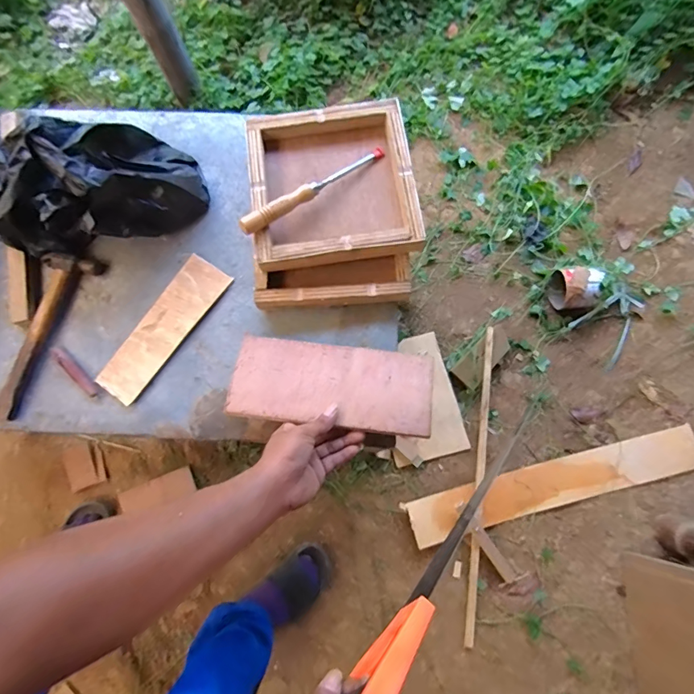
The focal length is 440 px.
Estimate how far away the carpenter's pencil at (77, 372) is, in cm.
62.3
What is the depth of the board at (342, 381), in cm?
57.2
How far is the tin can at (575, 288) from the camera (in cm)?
118.0
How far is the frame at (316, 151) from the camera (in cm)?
62.4
